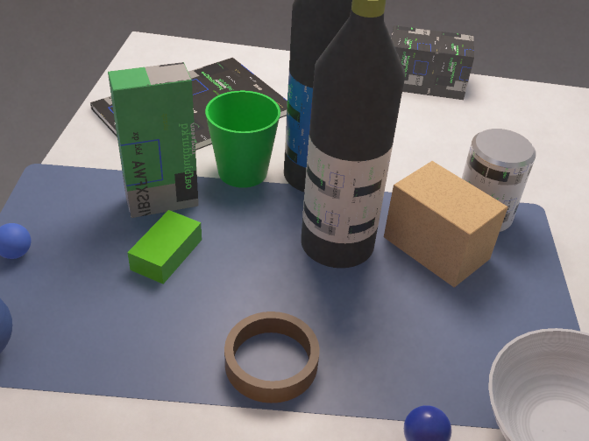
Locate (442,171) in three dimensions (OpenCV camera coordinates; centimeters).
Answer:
(17.1, -5.7, 81.4)

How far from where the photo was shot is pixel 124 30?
2.808 m

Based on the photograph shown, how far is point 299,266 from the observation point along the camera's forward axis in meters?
0.806

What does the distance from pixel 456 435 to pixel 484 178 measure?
0.299 meters

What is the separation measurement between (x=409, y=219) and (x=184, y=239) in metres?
0.255

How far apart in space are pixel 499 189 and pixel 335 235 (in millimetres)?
201

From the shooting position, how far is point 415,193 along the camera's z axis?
0.781 m

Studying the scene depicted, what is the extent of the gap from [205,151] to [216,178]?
59 mm

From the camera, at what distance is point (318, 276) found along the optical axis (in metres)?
0.796

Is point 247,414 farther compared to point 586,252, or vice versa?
point 586,252

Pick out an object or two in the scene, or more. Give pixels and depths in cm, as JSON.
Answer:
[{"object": "box", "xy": [155, 137], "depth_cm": 78.4}, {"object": "can", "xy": [500, 167], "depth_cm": 79.0}]

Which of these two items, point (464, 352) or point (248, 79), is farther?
point (248, 79)

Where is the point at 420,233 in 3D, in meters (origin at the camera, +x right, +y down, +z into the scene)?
(0.142, 0.014, 0.795)

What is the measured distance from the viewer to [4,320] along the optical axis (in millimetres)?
666

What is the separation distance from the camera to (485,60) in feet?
9.111

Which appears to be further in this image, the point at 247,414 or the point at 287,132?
the point at 287,132

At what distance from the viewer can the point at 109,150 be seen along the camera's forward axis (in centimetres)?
94.8

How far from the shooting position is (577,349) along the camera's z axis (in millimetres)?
693
